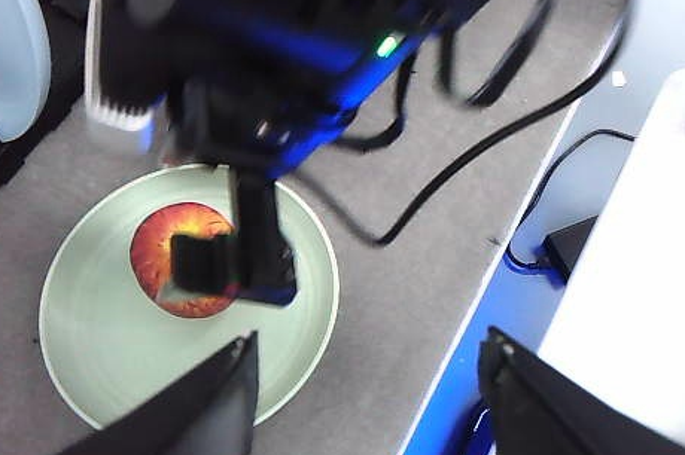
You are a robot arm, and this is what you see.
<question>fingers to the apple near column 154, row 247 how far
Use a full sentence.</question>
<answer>Measured at the fingertips, my distance to the apple near column 154, row 247 is 33.5cm.</answer>
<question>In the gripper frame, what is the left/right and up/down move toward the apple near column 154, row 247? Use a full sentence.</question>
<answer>To center the apple near column 154, row 247 on the tool axis, the gripper moves 13.9cm left and 9.8cm down.</answer>
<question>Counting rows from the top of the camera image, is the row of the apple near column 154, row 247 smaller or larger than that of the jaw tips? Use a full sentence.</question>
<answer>The row number is smaller for the apple near column 154, row 247.</answer>
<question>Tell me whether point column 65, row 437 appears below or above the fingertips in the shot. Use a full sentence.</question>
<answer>In the shot, point column 65, row 437 is below the fingertips.</answer>
